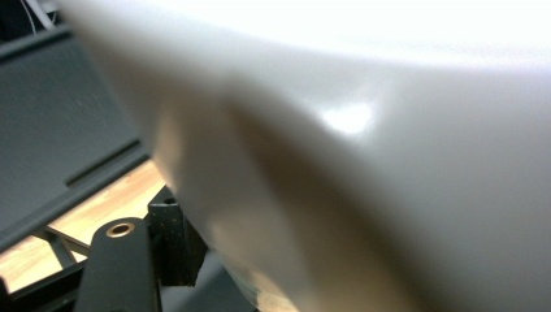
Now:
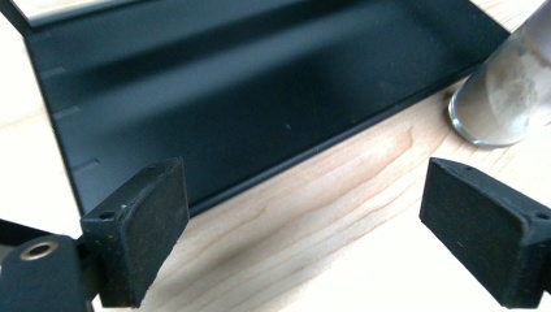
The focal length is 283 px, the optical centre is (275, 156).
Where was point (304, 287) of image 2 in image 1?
out of view
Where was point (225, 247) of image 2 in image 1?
out of view
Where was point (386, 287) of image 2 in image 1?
out of view
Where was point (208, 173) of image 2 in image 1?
out of view
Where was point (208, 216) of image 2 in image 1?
out of view
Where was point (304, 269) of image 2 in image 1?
out of view
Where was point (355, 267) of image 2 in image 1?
out of view
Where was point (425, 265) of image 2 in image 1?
out of view
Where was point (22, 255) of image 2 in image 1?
on the gripper
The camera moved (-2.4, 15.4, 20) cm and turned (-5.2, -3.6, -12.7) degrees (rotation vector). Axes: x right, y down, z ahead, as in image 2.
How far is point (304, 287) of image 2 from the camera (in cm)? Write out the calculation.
Same point in image 1: out of view, so can't triangulate
Depth ≈ 17.2 cm
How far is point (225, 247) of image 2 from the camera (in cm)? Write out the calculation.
Same point in image 1: out of view, so can't triangulate
Depth ≈ 17.8 cm
